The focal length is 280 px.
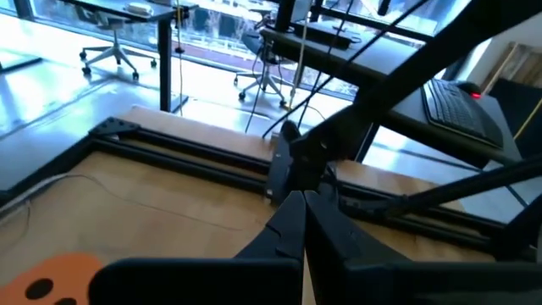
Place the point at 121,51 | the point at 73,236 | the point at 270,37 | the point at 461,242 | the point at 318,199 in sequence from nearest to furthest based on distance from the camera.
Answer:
the point at 318,199
the point at 73,236
the point at 461,242
the point at 270,37
the point at 121,51

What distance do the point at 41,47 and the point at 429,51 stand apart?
3.59m

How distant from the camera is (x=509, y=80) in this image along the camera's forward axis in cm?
251.4

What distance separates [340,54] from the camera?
74.9 cm

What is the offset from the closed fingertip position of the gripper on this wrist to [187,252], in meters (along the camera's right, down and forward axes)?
(-0.122, 0.106, 0.247)

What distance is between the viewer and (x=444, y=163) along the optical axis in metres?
2.42

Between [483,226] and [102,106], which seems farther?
[102,106]

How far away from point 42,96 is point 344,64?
242.0 cm

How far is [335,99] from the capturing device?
9.577 ft

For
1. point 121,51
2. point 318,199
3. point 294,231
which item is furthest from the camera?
point 121,51

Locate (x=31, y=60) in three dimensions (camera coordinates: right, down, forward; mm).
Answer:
(-2177, -857, 2444)

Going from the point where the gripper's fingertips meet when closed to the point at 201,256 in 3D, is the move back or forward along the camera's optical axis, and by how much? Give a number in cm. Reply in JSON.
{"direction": "forward", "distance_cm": 24.7}

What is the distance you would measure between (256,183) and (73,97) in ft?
7.77

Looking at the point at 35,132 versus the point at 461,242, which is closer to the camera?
the point at 461,242

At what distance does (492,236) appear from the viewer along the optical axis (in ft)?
1.61

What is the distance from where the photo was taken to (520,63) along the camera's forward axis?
2459mm

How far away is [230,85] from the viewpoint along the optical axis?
9.156 ft

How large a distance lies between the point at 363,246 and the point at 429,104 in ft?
2.68

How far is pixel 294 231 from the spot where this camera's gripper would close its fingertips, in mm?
38

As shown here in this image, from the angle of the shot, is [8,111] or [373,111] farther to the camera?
[8,111]

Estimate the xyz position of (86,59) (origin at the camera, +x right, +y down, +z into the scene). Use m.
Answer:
(-1.858, -0.956, 2.700)

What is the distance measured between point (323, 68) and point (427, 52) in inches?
18.04

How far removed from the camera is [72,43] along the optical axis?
2922 millimetres

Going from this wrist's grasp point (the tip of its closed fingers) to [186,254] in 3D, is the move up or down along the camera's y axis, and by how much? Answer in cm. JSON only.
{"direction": "down", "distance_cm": 10.9}

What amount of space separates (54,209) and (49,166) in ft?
0.24

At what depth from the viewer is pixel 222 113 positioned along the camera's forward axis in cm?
234.0

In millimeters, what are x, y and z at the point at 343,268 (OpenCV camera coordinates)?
(15, 24, 59)
